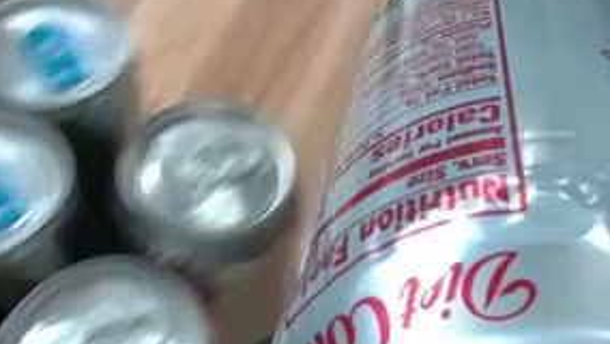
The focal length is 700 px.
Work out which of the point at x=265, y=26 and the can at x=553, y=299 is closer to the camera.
The nearer one is the can at x=553, y=299.
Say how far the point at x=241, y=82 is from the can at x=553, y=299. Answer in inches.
The distance is about 16.8 in.
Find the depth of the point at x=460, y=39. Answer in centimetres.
I'd estimate 10.4 cm.
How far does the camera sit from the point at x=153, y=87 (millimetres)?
I'd estimate 469 mm.
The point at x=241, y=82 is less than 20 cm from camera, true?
Nope.
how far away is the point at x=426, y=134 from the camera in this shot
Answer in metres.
The depth is 0.085 m.
